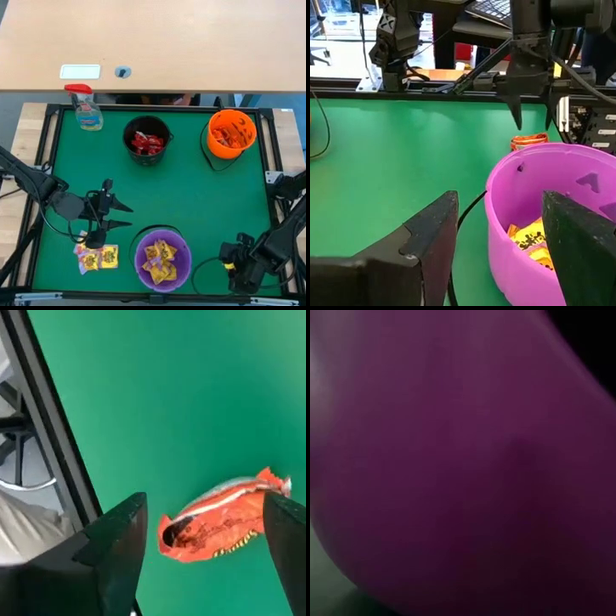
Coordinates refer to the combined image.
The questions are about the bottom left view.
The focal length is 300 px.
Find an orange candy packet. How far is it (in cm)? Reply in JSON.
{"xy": [221, 525], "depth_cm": 15.1}
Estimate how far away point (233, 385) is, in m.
0.154
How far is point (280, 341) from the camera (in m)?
0.145
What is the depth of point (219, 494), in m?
0.149
